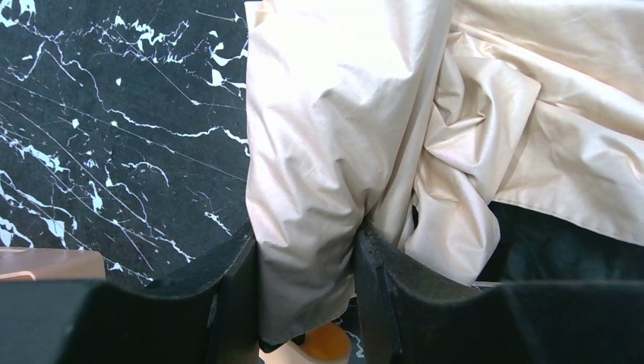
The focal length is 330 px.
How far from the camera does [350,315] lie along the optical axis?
171mm

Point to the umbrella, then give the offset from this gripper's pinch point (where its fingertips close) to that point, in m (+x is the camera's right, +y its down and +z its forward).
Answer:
(342, 114), offset (0.010, -0.039, -0.051)

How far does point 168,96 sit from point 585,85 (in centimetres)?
20.1

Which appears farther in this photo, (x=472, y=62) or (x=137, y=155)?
(x=137, y=155)

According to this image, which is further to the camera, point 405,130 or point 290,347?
point 290,347

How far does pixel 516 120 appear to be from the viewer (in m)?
0.123

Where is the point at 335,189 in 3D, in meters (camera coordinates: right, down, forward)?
(0.006, 0.002, 0.102)

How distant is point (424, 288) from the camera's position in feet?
0.243

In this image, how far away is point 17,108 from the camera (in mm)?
241

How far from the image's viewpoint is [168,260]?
207mm

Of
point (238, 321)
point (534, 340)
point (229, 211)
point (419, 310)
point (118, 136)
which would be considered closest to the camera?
point (534, 340)

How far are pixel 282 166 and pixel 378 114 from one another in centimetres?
3.3

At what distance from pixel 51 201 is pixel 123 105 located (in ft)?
0.330

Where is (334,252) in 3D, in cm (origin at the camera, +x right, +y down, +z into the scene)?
(0.6, 2.3, 11.5)

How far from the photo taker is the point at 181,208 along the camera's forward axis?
0.200m

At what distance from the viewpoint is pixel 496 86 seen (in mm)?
123

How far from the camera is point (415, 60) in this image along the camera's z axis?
9.8cm

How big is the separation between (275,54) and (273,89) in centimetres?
1.1
